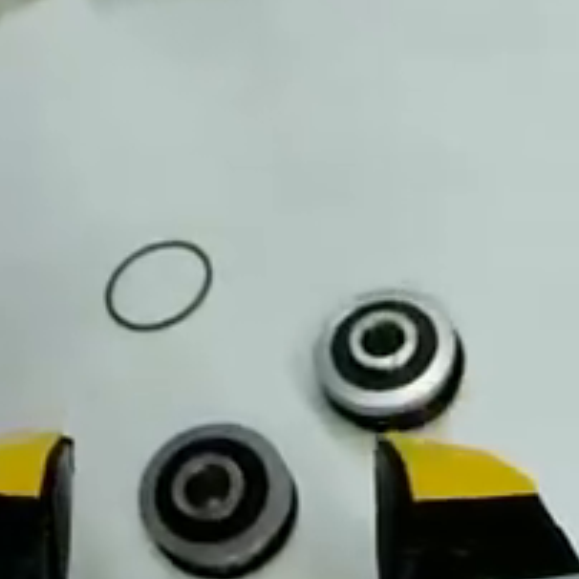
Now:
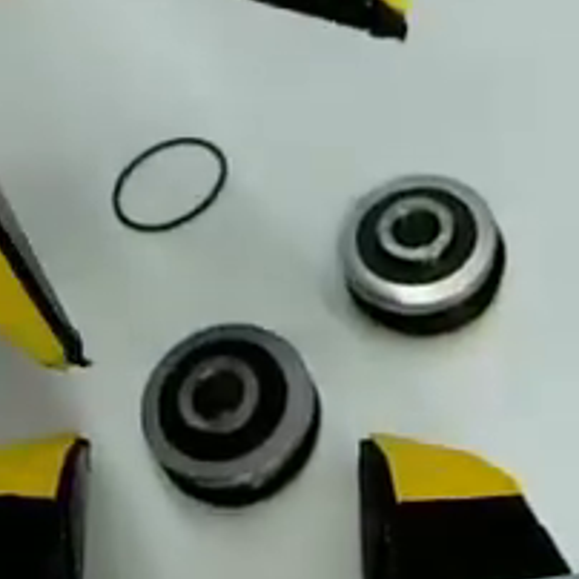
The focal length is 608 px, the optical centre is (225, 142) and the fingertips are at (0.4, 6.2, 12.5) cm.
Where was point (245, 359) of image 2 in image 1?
[231, 456]
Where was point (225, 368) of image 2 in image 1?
[213, 463]
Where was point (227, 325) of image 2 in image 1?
[214, 424]
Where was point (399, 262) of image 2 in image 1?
[369, 370]
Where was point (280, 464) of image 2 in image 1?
[263, 545]
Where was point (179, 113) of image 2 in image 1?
[165, 215]
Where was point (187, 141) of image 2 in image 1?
[174, 245]
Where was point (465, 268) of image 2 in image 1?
[427, 374]
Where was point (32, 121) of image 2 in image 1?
[27, 212]
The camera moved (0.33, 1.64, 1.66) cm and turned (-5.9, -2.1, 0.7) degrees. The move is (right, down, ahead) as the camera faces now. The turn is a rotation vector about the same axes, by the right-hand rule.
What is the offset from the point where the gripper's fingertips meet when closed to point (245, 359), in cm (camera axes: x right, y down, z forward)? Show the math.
Same point in image 1: (231, 456)
Lens distortion: too large to triangulate
Estimated depth ~ 13.5 cm
Right of the camera ~ 0.5 cm
Down from the camera ~ 5.1 cm
From the fingertips = (right, down, depth) - fingertips = (0.5, 5.1, 13.5) - (0.4, 6.2, 12.5) = (0.1, -1.1, 1.0) cm
Would the fingertips close on that exact spot? maybe
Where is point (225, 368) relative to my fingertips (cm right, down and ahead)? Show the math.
Same point in image 1: (213, 463)
Lens distortion: too large to triangulate
Estimated depth ~ 13.4 cm
Right of the camera ~ 0.0 cm
Down from the camera ~ 5.2 cm
From the fingertips = (right, down, depth) - fingertips = (0.0, 5.2, 13.4) - (0.4, 6.2, 12.5) = (-0.4, -1.0, 0.9) cm
Would the fingertips close on that exact spot? maybe
